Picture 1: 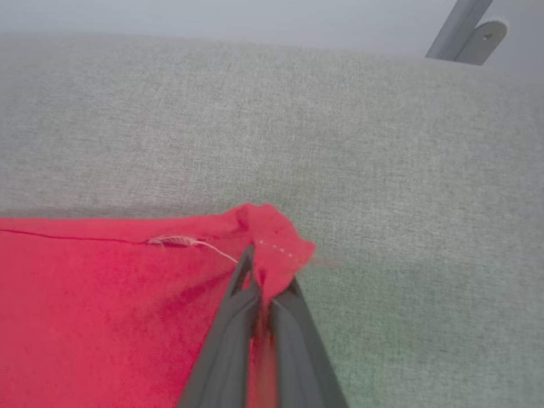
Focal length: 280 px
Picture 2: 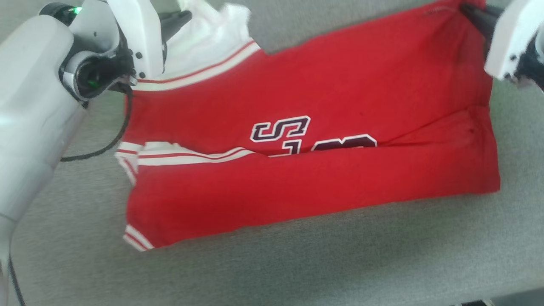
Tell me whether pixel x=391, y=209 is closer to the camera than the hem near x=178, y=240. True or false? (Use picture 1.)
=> false
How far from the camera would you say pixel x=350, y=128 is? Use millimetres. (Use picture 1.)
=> 201 mm
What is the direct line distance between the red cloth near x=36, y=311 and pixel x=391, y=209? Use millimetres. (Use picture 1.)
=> 210 mm
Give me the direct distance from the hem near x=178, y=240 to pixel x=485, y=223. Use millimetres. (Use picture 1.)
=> 189 mm
